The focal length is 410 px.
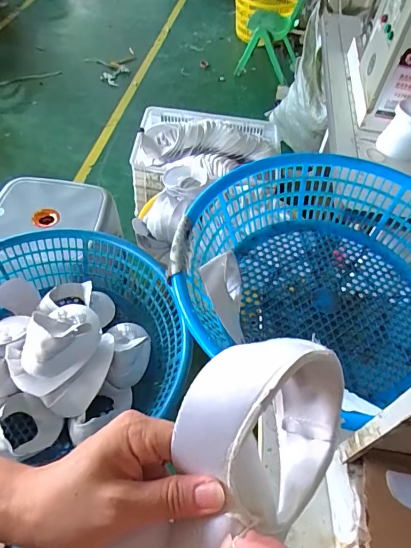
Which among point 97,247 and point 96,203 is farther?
point 96,203

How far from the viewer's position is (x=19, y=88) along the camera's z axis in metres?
2.319

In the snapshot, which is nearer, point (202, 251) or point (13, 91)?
point (202, 251)

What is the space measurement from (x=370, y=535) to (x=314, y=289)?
0.392m

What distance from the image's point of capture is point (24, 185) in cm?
113.9

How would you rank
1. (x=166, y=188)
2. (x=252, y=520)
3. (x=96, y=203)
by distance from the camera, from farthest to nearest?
1. (x=166, y=188)
2. (x=96, y=203)
3. (x=252, y=520)

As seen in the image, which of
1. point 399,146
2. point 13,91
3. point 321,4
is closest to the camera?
point 399,146

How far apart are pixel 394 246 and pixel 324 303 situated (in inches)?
8.12

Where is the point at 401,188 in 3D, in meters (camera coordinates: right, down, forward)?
(0.369, -0.162, 0.769)

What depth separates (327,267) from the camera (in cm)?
78.8

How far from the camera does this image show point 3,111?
7.229 feet

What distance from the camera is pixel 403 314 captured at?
73.2 cm

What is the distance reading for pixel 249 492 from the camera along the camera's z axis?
0.233m

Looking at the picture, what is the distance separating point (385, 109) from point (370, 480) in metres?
0.791

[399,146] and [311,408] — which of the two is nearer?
[311,408]

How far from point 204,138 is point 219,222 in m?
0.922

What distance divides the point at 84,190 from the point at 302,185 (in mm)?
624

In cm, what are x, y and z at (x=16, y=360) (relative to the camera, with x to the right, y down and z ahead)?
(-32.5, 14.9, 72.1)

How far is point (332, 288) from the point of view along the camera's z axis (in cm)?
75.6

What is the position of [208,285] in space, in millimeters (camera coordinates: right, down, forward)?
(6, 17, 628)

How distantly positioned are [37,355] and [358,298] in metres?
0.556

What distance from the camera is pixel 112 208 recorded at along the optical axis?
1144 millimetres

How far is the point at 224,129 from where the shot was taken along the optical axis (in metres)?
1.575
